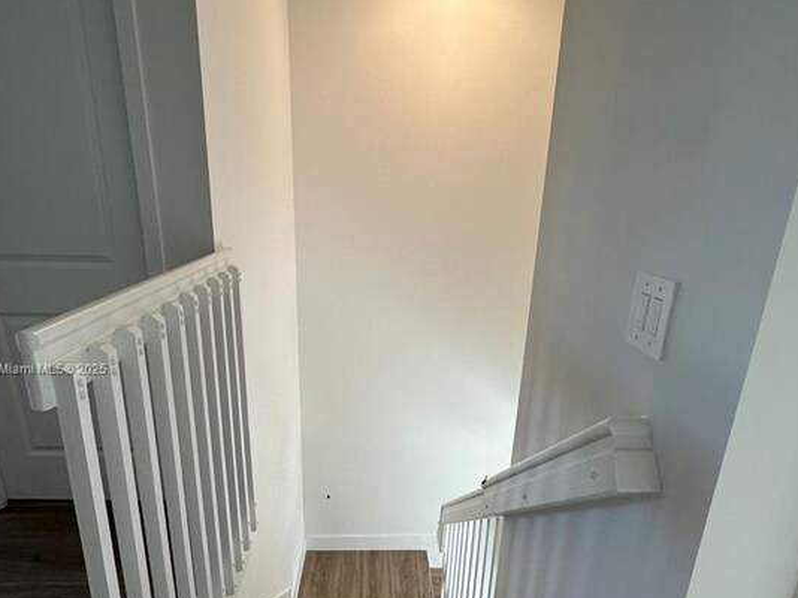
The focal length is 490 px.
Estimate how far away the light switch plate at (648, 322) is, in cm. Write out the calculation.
Endpoints: (659, 276), (643, 353)
Real size: about 13.4 cm
Size in the image = sqrt((659 - 643)^2 + (353 - 276)^2) = 79 px
Depth = focal length * real size / size in the image = 490 * 13.4 / 79 = 83.1 cm
